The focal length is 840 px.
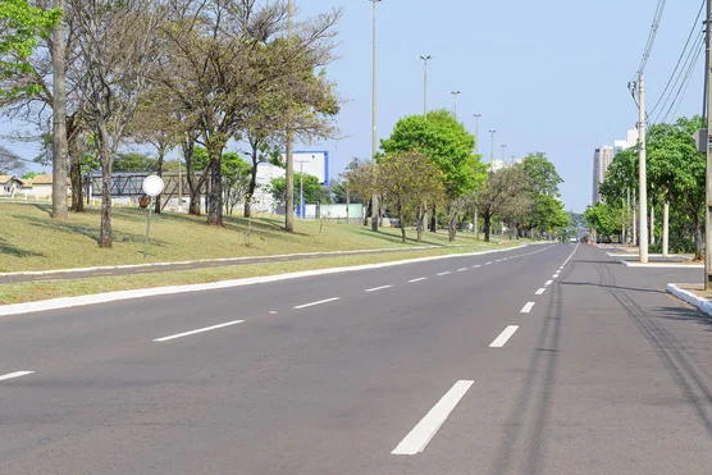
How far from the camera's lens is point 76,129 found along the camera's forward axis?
38966 millimetres

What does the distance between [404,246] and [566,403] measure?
54.6m

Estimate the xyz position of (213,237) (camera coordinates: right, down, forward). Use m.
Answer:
(-6.98, 0.00, 41.01)

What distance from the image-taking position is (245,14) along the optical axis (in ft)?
139

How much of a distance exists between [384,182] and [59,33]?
35.2 m

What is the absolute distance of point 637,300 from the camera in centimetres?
1760

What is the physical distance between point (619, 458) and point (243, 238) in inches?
1524

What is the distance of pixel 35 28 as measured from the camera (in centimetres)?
2397

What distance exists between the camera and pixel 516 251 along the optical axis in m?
65.6

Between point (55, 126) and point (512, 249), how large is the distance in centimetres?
4945

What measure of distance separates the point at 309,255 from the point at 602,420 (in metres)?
34.9

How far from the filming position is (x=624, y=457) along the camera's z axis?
5.16 m

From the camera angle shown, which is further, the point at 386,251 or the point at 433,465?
the point at 386,251

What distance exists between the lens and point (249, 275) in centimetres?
2354

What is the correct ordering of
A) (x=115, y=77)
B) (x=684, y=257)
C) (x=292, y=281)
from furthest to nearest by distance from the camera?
1. (x=684, y=257)
2. (x=115, y=77)
3. (x=292, y=281)

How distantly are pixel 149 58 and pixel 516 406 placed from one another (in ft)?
84.5

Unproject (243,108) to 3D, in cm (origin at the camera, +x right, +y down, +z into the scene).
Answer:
(-563, -650, 4213)

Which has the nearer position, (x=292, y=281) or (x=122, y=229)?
(x=292, y=281)

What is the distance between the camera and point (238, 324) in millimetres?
12517

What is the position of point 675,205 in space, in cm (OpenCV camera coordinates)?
(1753, -176, 4575)

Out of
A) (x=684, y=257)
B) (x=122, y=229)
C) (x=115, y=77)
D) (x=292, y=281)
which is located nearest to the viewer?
(x=292, y=281)

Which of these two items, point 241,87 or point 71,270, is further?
point 241,87

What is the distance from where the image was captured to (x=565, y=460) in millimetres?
5090
